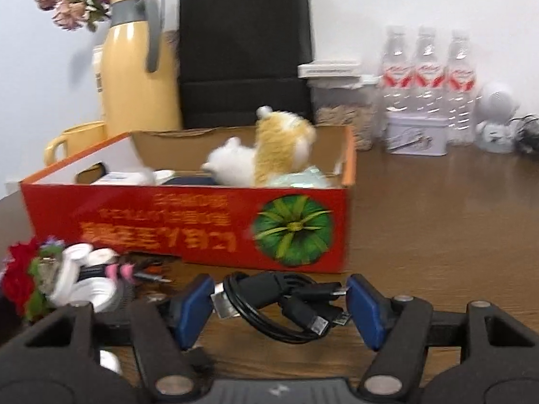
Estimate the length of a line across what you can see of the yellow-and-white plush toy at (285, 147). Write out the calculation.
Real span ≈ 5.8 cm
Opposite edges: (254, 145), (310, 149)
Span in the image = √((310 - 254)² + (149 - 145)²) = 56 px
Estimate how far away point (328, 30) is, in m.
0.65
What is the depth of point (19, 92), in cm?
93.5
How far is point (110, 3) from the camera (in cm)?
51.2
